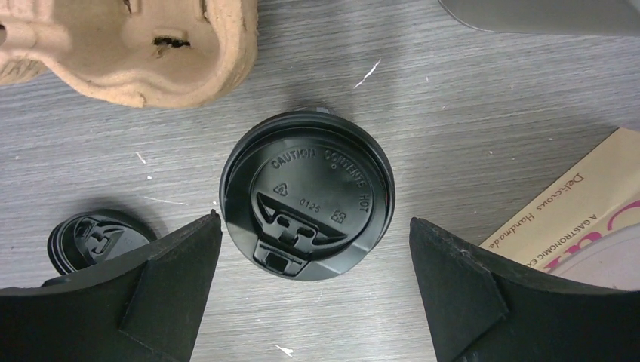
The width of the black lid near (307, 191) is 83 mm.
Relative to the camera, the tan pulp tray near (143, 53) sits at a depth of 177 mm.
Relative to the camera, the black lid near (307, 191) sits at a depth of 154 mm.
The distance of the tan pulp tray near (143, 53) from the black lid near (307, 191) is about 120 mm.
